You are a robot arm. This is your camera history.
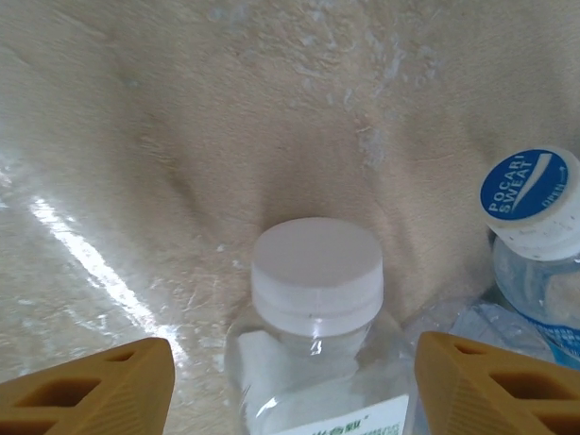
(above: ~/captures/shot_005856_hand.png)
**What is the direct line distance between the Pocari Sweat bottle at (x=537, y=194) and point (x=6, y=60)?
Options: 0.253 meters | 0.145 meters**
0.145 meters

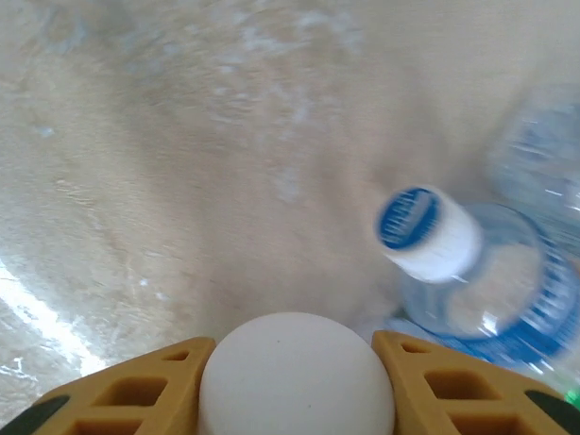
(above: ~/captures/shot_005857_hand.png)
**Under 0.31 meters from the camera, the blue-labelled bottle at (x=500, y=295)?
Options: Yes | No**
Yes

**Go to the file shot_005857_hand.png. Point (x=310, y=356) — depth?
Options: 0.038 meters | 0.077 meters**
0.077 meters

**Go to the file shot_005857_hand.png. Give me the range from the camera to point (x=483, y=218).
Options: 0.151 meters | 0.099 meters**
0.151 meters

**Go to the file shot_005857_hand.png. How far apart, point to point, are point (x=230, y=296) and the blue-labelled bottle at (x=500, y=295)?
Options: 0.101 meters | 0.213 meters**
0.101 meters

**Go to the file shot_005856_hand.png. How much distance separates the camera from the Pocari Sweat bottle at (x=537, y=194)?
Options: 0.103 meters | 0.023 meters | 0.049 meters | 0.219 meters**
0.103 meters

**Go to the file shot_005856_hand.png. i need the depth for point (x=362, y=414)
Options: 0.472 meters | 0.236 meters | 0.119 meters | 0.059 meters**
0.119 meters

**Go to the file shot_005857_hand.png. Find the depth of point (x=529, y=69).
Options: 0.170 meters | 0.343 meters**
0.170 meters

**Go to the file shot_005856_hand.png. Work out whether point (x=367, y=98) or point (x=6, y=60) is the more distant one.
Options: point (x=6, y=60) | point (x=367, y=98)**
point (x=367, y=98)

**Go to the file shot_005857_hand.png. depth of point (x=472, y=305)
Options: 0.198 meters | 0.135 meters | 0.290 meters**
0.135 meters

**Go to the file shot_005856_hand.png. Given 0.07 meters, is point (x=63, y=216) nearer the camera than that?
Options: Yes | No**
No

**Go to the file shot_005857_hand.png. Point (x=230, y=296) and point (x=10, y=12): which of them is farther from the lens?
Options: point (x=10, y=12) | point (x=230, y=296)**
point (x=230, y=296)

